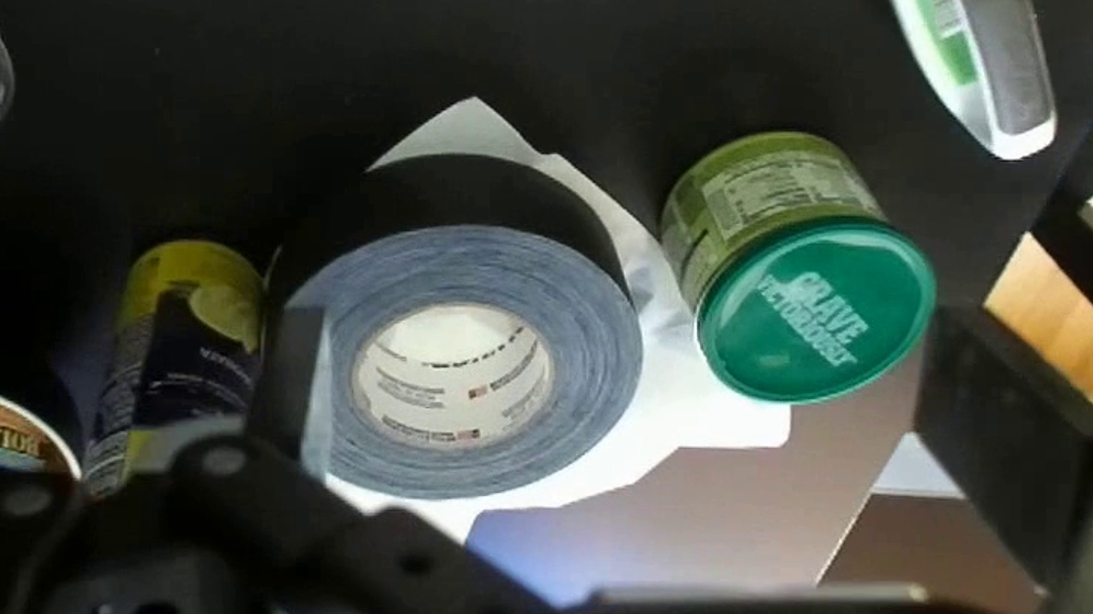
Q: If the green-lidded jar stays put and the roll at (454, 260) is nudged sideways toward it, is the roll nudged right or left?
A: Right.
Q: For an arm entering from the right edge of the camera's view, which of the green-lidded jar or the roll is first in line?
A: The green-lidded jar.
